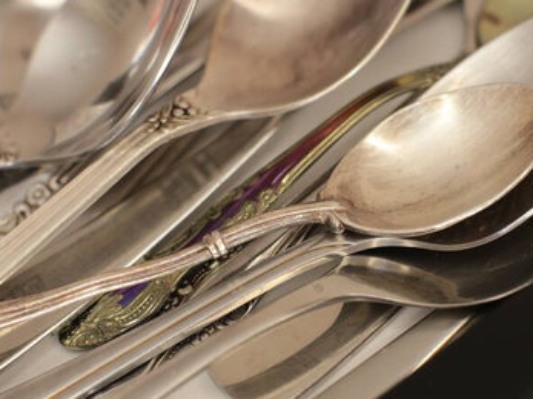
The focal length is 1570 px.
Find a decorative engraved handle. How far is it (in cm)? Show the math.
Location: (232, 212)
Edges: (69, 347), (447, 65)
Span in the image = sqrt((447 - 69)^2 + (347 - 65)^2) = 472 px
True span: about 8.4 cm
Depth = focal length * true span / span in the image = 1570 * 8.4 / 472 = 27.9 cm
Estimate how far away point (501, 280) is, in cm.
26.1
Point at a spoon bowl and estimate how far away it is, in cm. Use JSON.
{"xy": [443, 160], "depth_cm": 27.4}
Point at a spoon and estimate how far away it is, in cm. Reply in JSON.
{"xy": [510, 56], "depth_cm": 29.2}
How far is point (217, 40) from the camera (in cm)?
30.5
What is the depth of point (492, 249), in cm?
26.7
